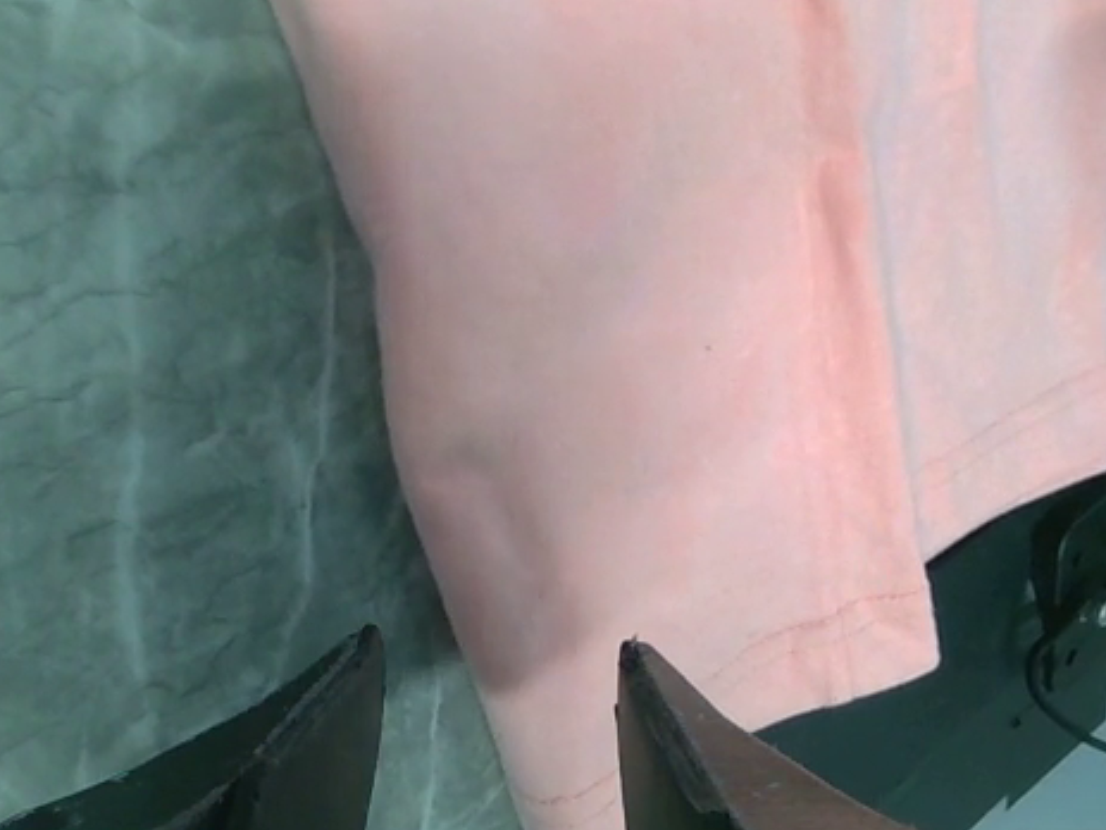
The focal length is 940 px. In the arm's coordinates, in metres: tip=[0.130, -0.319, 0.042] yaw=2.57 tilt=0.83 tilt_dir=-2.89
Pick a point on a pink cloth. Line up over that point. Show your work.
Pink cloth: pixel (742, 244)
Where the gripper would land: (410, 604)
Gap right in the image ~ 0.073 m
Gap up in the image ~ 0.064 m
Image right, in the arm's axes = (cos(yaw), sin(yaw)) = (cos(2.57), sin(2.57)) = (-0.841, 0.541)
Image up, in the arm's axes = (-sin(yaw), cos(yaw)) = (-0.541, -0.841)
Move = gap right * image right + gap up * image up = 0.073 * (-0.841, 0.541) + 0.064 * (-0.541, -0.841) = (-0.096, -0.014) m
Target = tip + move = (0.130, -0.319) + (-0.096, -0.014) = (0.034, -0.333) m
Length of the move = sqrt((-0.096)**2 + (-0.014)**2) = 0.097 m
Lined up before the move (within 0.02 m)? 0.097 >= 0.02, so no
